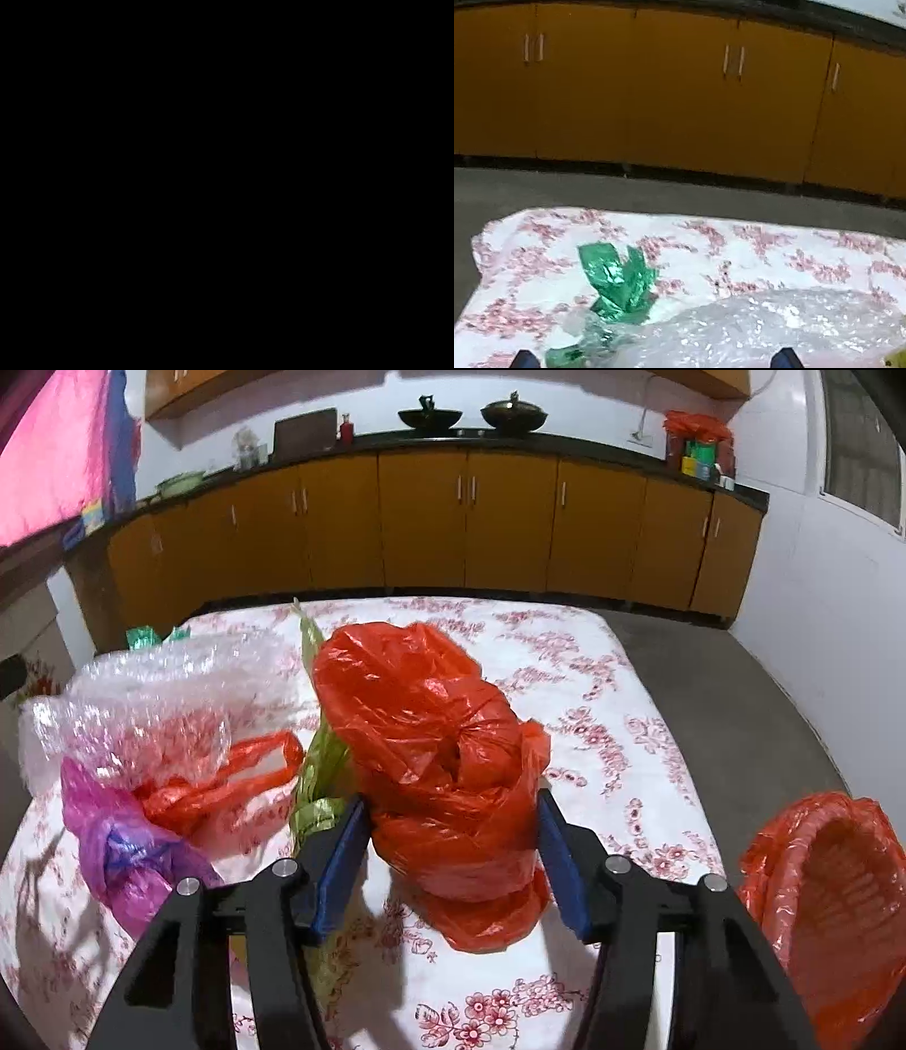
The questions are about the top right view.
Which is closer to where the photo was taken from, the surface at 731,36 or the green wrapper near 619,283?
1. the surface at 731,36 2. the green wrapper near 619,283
2
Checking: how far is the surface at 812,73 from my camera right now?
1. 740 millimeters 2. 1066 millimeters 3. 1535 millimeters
3
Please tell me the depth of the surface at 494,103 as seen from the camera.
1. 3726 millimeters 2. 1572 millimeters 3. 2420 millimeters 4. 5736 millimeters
2
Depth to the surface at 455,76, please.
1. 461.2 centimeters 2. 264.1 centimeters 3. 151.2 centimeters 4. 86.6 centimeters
3
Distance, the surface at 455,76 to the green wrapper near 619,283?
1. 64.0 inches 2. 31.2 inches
1
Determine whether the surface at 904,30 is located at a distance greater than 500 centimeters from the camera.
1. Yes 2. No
2
